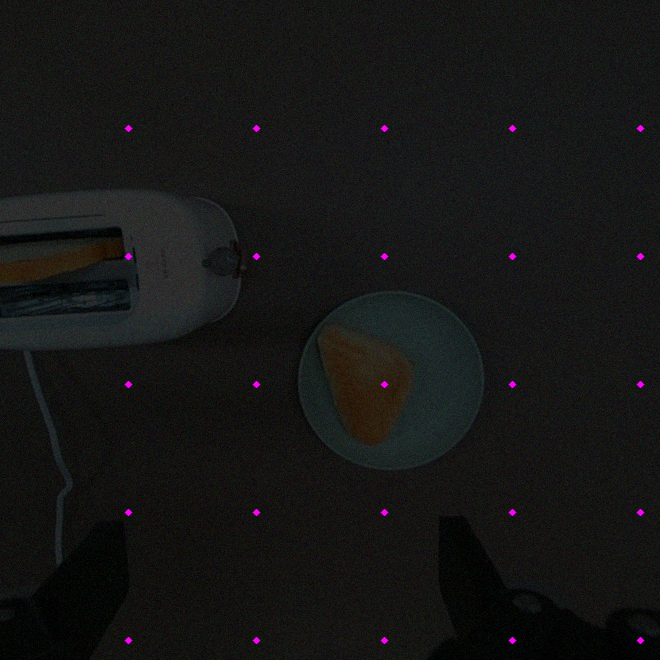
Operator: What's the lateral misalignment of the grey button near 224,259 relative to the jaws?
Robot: left by 7.2 centimeters
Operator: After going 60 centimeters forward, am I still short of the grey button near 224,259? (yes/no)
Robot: no
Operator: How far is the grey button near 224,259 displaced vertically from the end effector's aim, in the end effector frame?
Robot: up by 7.6 centimeters
